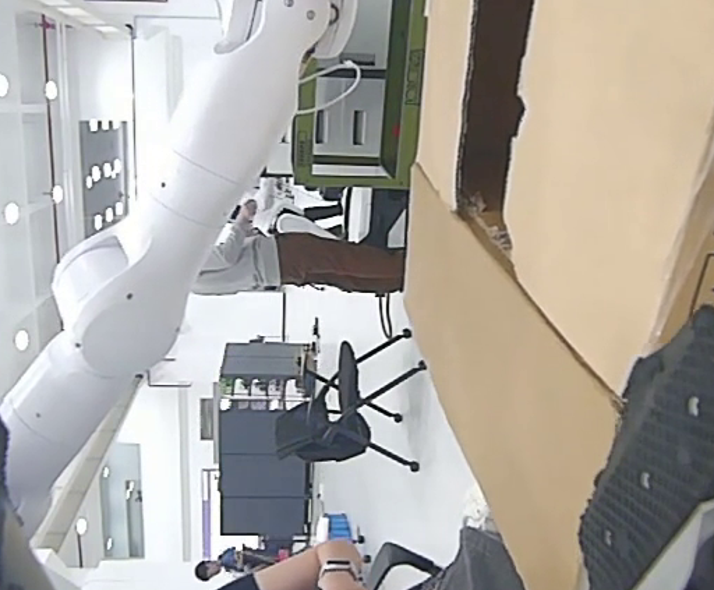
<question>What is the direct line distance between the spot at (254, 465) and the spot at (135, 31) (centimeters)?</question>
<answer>488.5 cm</answer>
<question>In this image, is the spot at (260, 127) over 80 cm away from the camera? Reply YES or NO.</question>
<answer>NO</answer>
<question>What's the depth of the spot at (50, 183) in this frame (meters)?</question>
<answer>7.081 m</answer>
